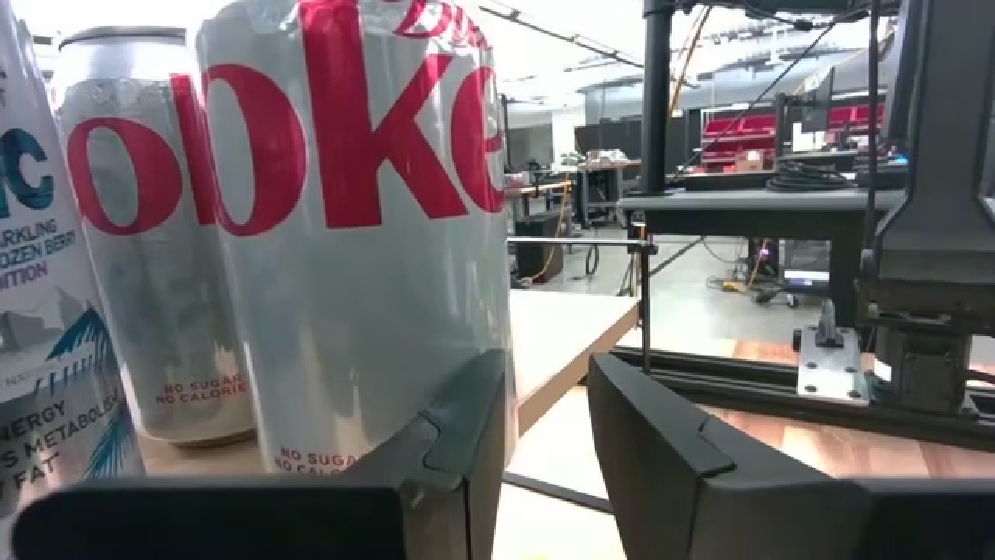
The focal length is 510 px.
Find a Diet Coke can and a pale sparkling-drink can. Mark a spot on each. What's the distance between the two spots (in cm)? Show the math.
Diet Coke can: at (359, 234), depth ≈ 9.7 cm
Pale sparkling-drink can: at (31, 313), depth ≈ 7.7 cm
Gap across the image ≈ 4.8 cm
Depth gap = 9.7 − 7.7 = 2.0 cm
Straight-line distance = √(gap across the image² + depth gap²) = √(4.8² + 2.0²) = 5.2 cm
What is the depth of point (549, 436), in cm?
42.2
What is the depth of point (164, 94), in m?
0.13
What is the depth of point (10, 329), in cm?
7.5
